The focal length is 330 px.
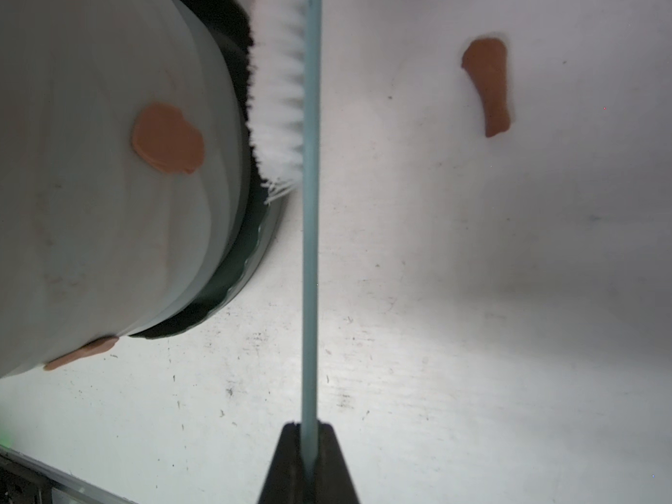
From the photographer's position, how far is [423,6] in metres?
0.16

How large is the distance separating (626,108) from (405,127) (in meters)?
0.08

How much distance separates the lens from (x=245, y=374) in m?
0.20

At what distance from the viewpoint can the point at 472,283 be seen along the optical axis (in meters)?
0.16

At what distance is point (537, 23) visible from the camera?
0.15 metres

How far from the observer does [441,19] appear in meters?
0.16

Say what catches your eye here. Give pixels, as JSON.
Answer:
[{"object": "white bristles", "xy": [278, 92]}]

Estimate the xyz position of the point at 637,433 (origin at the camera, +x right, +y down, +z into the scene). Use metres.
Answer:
(0.119, 0.068, 0.144)

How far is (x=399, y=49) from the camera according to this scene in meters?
0.16

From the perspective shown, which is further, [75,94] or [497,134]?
[497,134]

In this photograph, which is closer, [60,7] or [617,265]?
[60,7]

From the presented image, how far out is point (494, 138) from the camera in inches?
6.05

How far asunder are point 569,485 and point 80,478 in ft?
1.20

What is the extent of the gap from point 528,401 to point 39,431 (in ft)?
1.36

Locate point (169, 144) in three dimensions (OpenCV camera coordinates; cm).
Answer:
(-6.4, -3.8, 11.8)

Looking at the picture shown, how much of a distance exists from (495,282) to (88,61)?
174 millimetres

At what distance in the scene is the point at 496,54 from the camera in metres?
0.15

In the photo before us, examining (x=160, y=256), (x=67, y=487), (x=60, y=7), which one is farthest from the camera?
(x=67, y=487)
